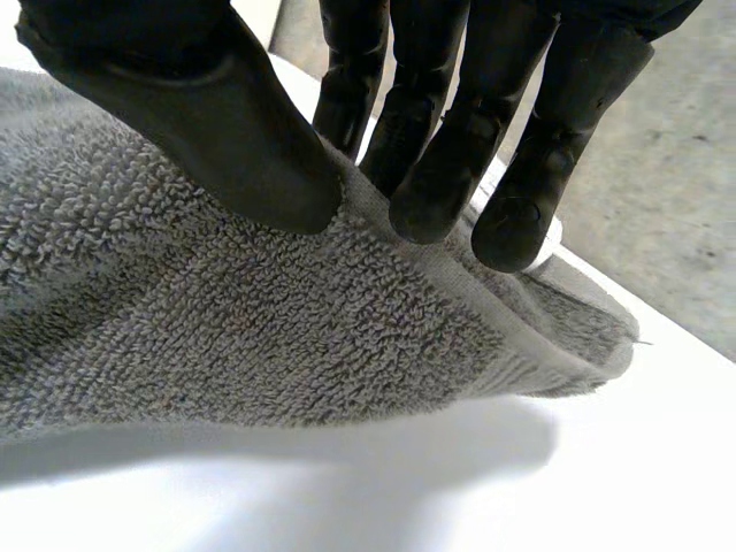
<question>Quick check: how far is point [661, 175] from point [680, 334]? Measure in millimetres.</question>
<answer>168 mm.</answer>
<question>By what amount is point [661, 175] deeper than point [634, 383]? Measure in millimetres.</question>
<answer>118 mm.</answer>
<question>At what distance from the camera does point [679, 493] appear? Measure in millimetres.</question>
<answer>276 mm.</answer>
<question>Compute the depth of point [680, 334] in camera coordinates. Measure in millimetres.</question>
<answer>463 mm.</answer>
<question>Tell me the distance from the viewpoint to point [636, 495]. Measure in millimetres.</question>
<answer>264 mm.</answer>
